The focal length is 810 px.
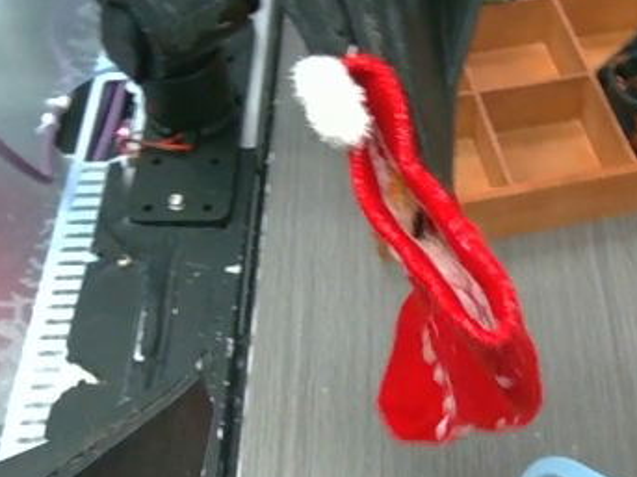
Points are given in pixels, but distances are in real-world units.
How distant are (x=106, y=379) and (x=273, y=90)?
0.256 meters

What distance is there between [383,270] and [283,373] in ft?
0.314

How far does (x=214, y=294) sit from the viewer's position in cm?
53.3

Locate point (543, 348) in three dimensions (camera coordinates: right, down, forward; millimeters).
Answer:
(141, 68, 485)

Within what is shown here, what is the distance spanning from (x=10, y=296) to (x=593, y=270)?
377 millimetres

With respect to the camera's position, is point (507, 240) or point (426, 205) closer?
point (426, 205)

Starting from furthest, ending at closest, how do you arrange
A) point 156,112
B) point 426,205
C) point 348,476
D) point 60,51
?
point 60,51 > point 156,112 > point 348,476 > point 426,205

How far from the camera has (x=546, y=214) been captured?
522mm

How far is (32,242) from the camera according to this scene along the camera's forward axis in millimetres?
567

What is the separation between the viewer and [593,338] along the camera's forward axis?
48.6 cm

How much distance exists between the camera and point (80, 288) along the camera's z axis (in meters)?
0.541

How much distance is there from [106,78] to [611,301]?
1.345 feet

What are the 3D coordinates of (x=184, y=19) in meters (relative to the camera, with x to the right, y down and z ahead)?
(-0.076, -0.128, 0.503)

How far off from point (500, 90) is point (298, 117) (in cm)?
15.2

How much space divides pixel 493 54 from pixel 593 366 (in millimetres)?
265

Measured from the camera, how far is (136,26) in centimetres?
50.0

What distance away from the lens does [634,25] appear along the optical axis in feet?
2.018

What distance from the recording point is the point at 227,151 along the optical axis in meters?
0.590

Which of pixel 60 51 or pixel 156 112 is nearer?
pixel 156 112

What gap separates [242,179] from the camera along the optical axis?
22.96 inches

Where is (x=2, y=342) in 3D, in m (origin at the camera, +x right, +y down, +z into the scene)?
(-0.191, 0.065, 0.525)

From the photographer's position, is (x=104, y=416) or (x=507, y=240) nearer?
(x=104, y=416)

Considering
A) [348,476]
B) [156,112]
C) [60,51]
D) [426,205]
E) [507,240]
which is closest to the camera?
[426,205]
